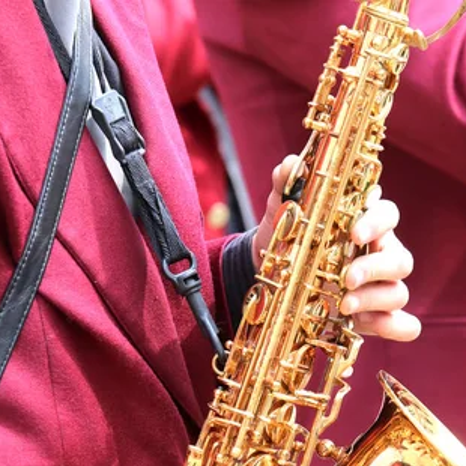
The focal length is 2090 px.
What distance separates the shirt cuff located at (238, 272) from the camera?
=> Around 156.5 cm
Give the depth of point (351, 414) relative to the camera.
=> Around 186.6 cm
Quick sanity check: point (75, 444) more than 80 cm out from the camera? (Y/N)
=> Y
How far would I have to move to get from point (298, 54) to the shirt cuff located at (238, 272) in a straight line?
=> Around 30.5 cm
